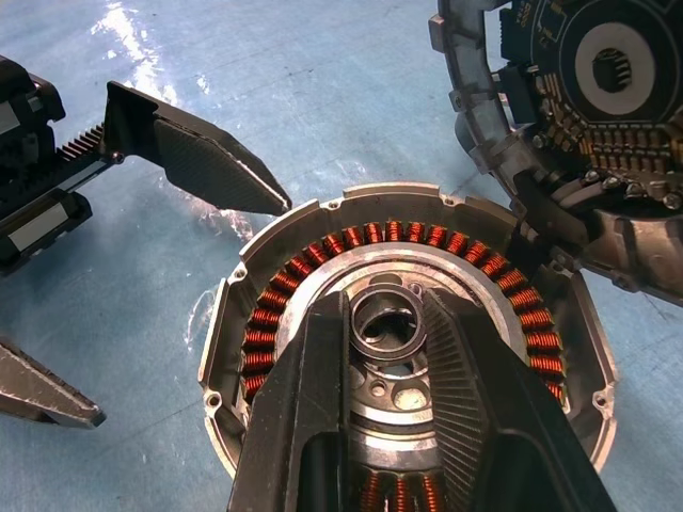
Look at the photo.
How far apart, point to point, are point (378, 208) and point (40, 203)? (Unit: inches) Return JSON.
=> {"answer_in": 4.3}
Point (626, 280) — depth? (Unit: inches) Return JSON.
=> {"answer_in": 3.4}
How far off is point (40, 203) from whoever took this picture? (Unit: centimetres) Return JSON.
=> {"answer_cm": 13.7}
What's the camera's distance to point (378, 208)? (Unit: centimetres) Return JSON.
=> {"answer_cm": 12.8}
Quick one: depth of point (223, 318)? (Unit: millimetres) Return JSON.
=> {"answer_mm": 106}
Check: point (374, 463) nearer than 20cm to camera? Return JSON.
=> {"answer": true}
